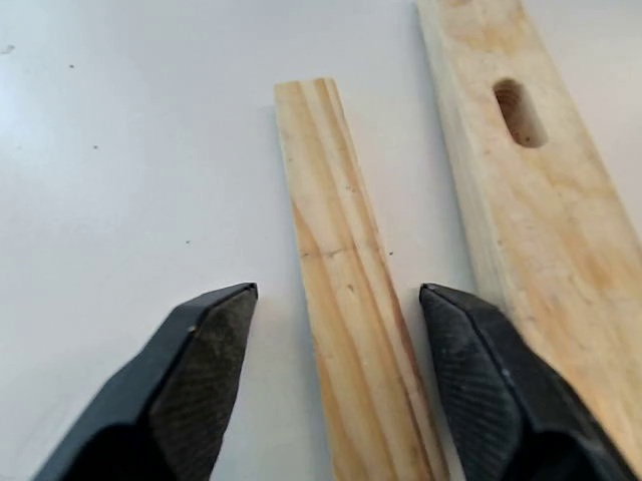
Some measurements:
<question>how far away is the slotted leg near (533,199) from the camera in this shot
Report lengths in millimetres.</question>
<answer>91 millimetres</answer>
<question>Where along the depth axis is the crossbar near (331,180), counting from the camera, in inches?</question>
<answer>4.1 inches</answer>
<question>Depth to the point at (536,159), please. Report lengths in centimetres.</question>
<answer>9.6 centimetres</answer>
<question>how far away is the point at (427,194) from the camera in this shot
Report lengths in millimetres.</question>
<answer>116 millimetres</answer>
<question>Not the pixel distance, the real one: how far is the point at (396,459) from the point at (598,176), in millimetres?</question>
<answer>102 millimetres</answer>
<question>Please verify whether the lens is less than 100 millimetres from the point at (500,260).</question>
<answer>Yes</answer>
